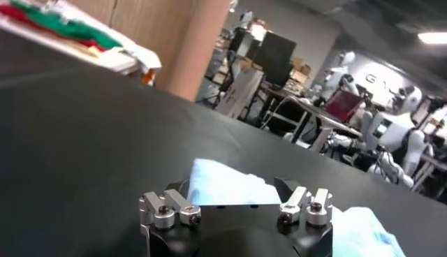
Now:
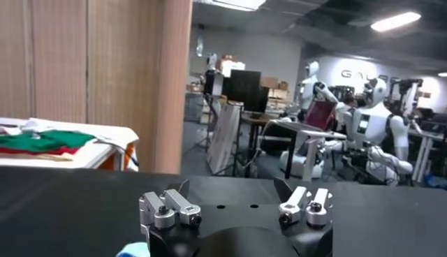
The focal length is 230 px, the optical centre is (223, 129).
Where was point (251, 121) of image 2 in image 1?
[269, 91]
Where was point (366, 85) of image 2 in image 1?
[400, 91]
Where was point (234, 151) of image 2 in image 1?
[243, 116]
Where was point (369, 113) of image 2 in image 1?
[391, 120]
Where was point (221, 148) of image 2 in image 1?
[230, 109]
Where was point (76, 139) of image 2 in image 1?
[105, 39]
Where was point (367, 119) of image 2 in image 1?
[387, 125]
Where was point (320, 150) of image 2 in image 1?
[329, 141]
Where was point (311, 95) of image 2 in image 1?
[336, 85]
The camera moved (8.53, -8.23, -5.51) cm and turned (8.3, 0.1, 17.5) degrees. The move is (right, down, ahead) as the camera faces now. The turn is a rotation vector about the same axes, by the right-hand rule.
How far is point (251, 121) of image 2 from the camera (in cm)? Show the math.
Same point in image 1: (269, 91)
Lens distortion: small
Corrected for the turn = (269, 91) rotated by (-8.3, -0.1, -17.5) degrees = (259, 112)
Disparity in y = 112 - 121 = -9 px, too small to triangulate
Estimated depth ≈ 233.8 cm
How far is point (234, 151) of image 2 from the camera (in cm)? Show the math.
Same point in image 1: (243, 116)
Lens distortion: small
Corrected for the turn = (243, 116) rotated by (-8.3, -0.1, -17.5) degrees = (243, 143)
Disparity in x = 243 - 234 = 9 px, too small to triangulate
Estimated depth ≈ 243.0 cm
